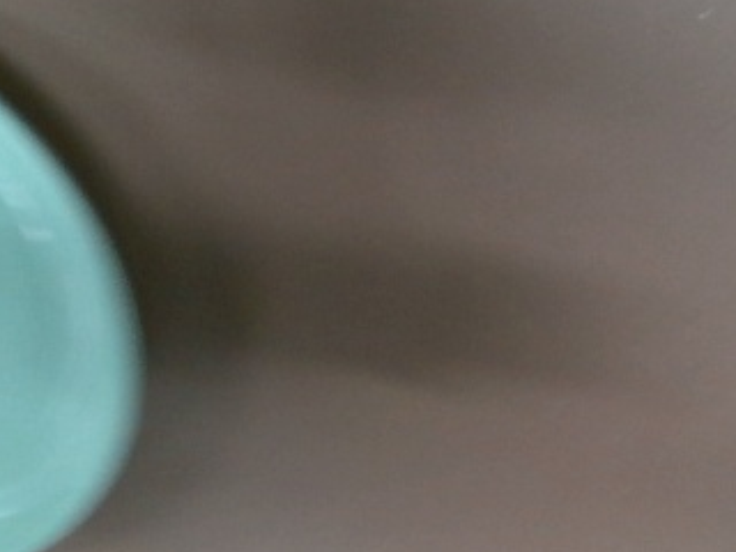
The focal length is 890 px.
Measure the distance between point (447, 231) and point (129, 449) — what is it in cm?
12.7

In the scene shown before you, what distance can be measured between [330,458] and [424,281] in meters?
0.072

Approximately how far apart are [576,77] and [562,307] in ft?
0.226

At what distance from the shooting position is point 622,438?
0.944ft

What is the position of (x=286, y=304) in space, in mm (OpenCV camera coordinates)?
(-24, 9, 265)

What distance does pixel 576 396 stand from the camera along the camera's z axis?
28.1 cm

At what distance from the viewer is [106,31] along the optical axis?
0.229 m

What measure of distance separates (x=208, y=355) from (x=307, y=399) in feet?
0.111

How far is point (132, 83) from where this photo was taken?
235 mm

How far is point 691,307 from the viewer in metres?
0.265

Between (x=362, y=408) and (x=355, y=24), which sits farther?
(x=362, y=408)

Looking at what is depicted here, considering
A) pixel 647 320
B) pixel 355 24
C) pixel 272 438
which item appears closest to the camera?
pixel 355 24

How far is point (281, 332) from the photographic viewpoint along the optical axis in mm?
270

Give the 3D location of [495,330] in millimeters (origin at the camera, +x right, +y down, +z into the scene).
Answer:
(39, 17, 269)

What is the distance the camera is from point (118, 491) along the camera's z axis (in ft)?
0.981

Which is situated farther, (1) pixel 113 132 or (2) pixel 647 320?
(2) pixel 647 320

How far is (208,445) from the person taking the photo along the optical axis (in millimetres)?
290

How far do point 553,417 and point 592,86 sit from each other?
0.352 feet

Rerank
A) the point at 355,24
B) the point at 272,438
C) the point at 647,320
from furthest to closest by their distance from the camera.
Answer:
the point at 272,438, the point at 647,320, the point at 355,24

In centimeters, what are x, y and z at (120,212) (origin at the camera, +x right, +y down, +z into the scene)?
(-6.9, -1.7, 25.1)

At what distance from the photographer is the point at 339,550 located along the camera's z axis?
1.022 ft

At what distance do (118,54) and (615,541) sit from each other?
0.746ft

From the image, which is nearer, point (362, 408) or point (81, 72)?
point (81, 72)
